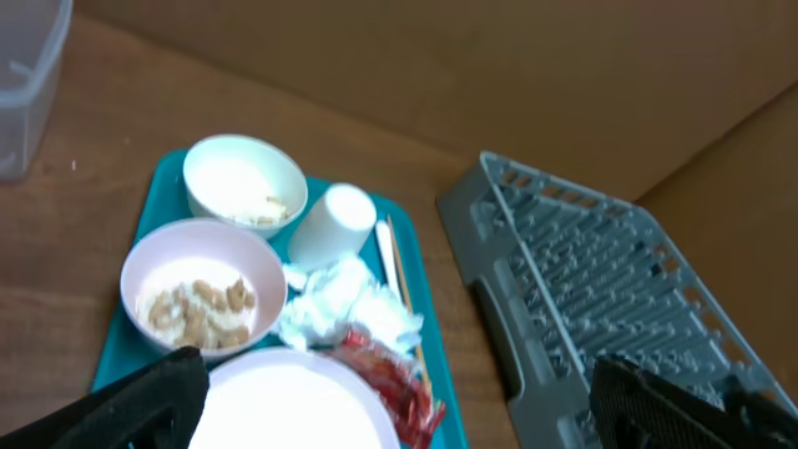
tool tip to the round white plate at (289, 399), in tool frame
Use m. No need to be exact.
left 0.09 meters, down 0.20 meters, forward 0.16 meters
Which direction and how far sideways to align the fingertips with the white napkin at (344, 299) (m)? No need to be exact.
left 0.05 meters
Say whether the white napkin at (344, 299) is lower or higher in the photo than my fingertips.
higher
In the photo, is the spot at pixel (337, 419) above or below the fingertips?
below
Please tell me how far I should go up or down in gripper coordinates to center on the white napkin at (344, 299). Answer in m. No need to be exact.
down 0.16 meters
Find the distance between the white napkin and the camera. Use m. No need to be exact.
0.39 meters
